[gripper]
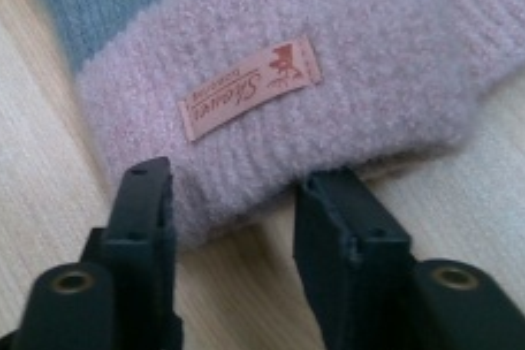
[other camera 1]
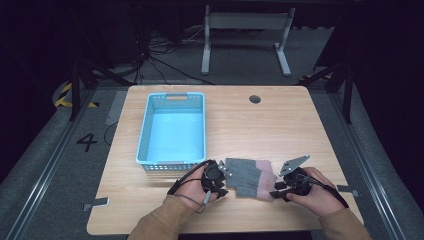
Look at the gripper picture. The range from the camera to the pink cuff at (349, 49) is 10.5 cm.
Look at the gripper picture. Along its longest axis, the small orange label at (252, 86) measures 3.1 cm.
